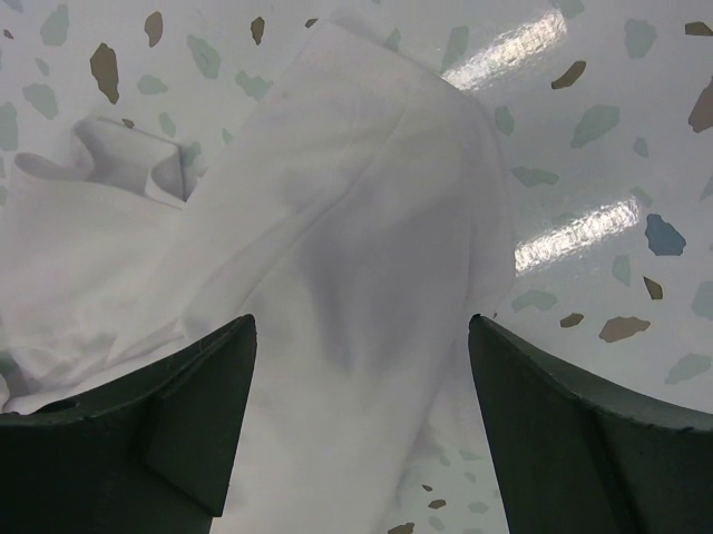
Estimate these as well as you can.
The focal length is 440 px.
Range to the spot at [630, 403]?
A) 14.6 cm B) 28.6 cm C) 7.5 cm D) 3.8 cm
C) 7.5 cm
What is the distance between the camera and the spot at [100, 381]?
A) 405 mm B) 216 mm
B) 216 mm
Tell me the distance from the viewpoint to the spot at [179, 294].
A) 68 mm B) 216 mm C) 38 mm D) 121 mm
B) 216 mm
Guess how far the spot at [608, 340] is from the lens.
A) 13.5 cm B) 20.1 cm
B) 20.1 cm
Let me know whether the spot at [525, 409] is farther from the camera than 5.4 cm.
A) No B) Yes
B) Yes
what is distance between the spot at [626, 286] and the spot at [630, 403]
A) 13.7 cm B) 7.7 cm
A) 13.7 cm
